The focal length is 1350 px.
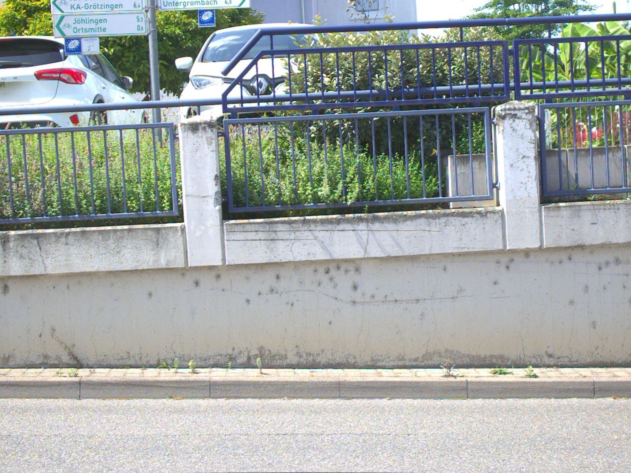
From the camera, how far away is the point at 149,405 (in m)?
10.2

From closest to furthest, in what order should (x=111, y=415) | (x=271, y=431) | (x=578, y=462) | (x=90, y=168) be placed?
(x=578, y=462) → (x=271, y=431) → (x=111, y=415) → (x=90, y=168)

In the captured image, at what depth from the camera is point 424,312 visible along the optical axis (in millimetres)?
10952

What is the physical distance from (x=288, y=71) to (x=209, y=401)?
13.2 ft

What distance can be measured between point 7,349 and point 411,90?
12.8 ft

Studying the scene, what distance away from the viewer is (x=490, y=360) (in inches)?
432

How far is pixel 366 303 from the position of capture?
10969mm

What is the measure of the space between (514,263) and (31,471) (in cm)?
477

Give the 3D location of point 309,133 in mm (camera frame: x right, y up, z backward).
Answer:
(-54, 917, -12116)

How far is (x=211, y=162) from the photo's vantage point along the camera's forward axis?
35.1ft

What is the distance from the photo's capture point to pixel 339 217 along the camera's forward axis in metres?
11.0

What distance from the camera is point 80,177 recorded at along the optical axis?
1129 cm

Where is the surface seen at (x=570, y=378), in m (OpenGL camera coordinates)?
(2.02, -1.13, -10.76)

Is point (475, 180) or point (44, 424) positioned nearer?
point (44, 424)

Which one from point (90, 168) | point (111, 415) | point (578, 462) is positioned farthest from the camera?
point (90, 168)

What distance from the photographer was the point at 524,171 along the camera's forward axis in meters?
10.8

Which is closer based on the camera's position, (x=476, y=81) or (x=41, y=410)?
(x=41, y=410)

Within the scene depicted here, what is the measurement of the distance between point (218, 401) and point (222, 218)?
144 cm

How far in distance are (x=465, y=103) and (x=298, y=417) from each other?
3244 mm

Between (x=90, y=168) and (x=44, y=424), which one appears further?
(x=90, y=168)

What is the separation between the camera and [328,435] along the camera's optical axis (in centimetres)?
897

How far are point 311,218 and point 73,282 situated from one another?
78.8 inches

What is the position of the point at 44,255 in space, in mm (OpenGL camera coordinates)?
(-2159, -152, -10740)
